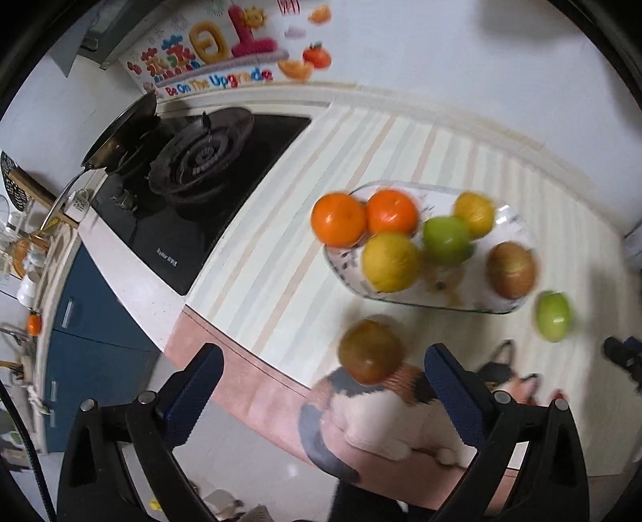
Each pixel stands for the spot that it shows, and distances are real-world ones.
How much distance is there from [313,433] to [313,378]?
7.2cm

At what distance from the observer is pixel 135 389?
3.321ft

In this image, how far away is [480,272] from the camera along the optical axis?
0.269 metres

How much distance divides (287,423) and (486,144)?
551 mm

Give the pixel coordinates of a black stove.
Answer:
(201, 168)

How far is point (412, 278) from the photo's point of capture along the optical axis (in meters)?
0.248

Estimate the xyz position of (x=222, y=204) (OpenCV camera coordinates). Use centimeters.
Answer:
(-17.3, -11.8, 39.1)

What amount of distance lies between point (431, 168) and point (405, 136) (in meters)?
0.086

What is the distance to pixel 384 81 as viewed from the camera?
0.342 metres

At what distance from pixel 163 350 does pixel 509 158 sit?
69.3cm

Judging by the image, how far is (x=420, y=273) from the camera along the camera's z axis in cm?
28.6

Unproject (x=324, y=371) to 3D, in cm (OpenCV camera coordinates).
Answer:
(0.2, 11.7, 27.6)

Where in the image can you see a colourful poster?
(225, 48)

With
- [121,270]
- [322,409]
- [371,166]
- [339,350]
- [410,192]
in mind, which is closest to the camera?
[339,350]

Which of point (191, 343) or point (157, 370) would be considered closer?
point (191, 343)

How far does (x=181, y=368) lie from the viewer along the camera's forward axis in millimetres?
310

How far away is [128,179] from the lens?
1.733 ft

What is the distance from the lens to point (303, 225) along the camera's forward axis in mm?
348

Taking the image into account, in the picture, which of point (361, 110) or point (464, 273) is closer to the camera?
point (464, 273)
